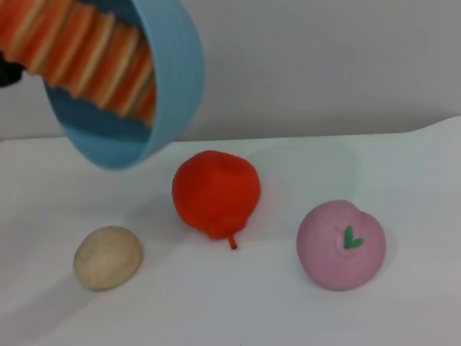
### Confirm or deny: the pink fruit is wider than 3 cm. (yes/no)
yes

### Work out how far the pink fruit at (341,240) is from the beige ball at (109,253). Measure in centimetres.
21.8 cm

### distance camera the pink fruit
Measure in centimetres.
37.6 cm

